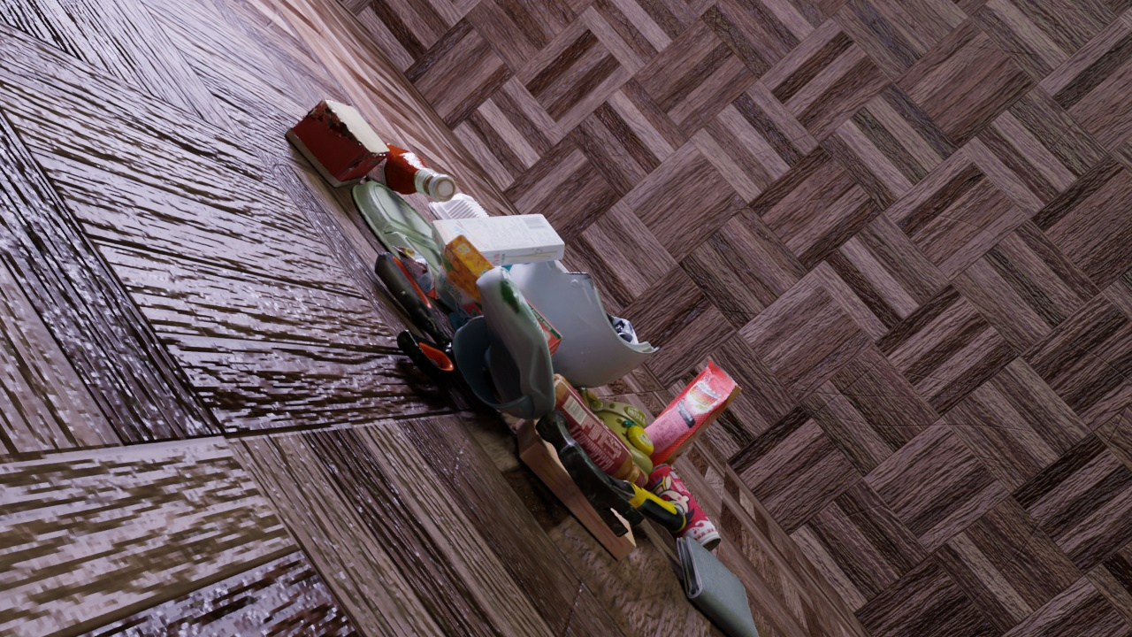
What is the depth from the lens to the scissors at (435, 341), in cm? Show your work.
Opposite edges: (393, 255), (506, 430)
Actual span parallel to the image plane ~ 20.7 cm
Span in pixels = sqrt((506 - 393)**2 + (430 - 255)**2) = 208 px
Focal length ~ 810 px
Depth = focal length * actual span / span in pixels = 810 * 20.7 / 208 = 80.6 cm
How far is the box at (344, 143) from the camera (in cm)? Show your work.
Opposite edges: (310, 109), (368, 174)
Actual span parallel to the image plane ~ 10.7 cm
Span in pixels = sqrt((368 - 310)**2 + (174 - 109)**2) = 87 px
Depth = focal length * actual span / span in pixels = 810 * 10.7 / 87 = 99.6 cm
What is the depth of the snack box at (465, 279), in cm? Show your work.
Opposite edges: (445, 245), (554, 353)
Actual span parallel to the image plane ~ 16.3 cm
Span in pixels = sqrt((554 - 445)**2 + (353 - 245)**2) = 153 px
Depth = focal length * actual span / span in pixels = 810 * 16.3 / 153 = 86.3 cm
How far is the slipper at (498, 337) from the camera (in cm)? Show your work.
Opposite edges: (479, 277), (548, 414)
Actual span parallel to the image plane ~ 14.1 cm
Span in pixels = sqrt((548 - 479)**2 + (414 - 277)**2) = 153 px
Depth = focal length * actual span / span in pixels = 810 * 14.1 / 153 = 74.6 cm
